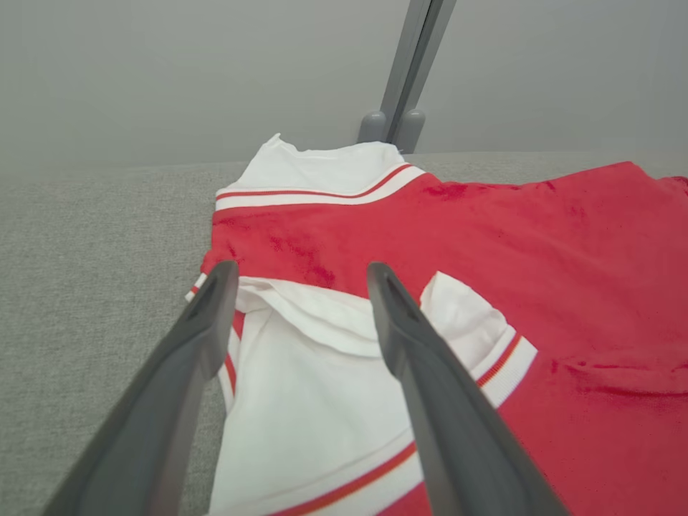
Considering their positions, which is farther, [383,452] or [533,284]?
[533,284]

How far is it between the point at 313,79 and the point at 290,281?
401 mm

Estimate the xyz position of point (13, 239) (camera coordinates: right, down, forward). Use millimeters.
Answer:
(-208, -12, 198)

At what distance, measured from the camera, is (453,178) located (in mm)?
307

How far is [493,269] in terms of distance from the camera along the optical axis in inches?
8.88

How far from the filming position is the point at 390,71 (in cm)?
50.9

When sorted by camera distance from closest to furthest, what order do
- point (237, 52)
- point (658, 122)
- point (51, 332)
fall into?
1. point (51, 332)
2. point (237, 52)
3. point (658, 122)

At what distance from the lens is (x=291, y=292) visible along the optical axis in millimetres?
175

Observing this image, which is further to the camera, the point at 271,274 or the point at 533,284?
the point at 533,284

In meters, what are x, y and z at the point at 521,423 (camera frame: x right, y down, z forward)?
(0.081, 0.076, 0.167)

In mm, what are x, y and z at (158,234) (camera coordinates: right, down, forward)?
(-119, -15, 215)

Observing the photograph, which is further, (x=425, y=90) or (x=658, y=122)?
(x=658, y=122)

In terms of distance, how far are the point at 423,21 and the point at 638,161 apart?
0.312m

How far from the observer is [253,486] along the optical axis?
13.6 cm

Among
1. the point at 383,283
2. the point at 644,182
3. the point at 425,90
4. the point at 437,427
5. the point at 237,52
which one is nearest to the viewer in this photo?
the point at 437,427

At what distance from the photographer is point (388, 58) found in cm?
49.2

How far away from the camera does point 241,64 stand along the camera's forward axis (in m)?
0.452

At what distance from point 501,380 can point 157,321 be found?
0.570 feet

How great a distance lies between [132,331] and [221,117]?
1.399ft

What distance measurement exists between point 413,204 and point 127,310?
0.638 ft

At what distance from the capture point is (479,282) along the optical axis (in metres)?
0.217

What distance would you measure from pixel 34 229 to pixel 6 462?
143mm

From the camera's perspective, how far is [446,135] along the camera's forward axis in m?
0.642
